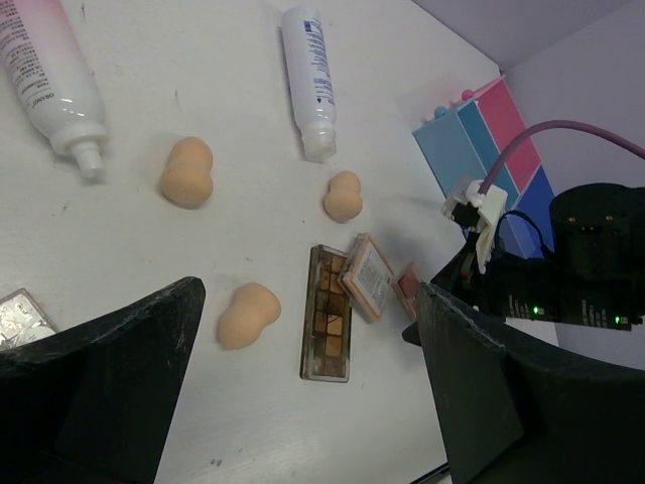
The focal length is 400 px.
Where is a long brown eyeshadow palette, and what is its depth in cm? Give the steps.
Location: (328, 313)
Opposite edges: (324, 380), (334, 250)
Span in pixels = √((334 - 324)² + (380 - 250)²) = 130 px
Actual span ≈ 12.6 cm
Depth = focal length · actual span / span in pixels = 400 · 12.6 / 130 = 38.8 cm
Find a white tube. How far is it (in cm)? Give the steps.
Location: (41, 55)
Opposite edges: (21, 100), (89, 71)
Span in pixels = √((89 - 21)² + (100 - 71)²) = 74 px
Actual span ≈ 4.5 cm
Depth = focal length · actual span / span in pixels = 400 · 4.5 / 74 = 24.3 cm
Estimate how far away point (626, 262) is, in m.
0.29
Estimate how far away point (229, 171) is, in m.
0.35
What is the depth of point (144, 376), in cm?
10.4
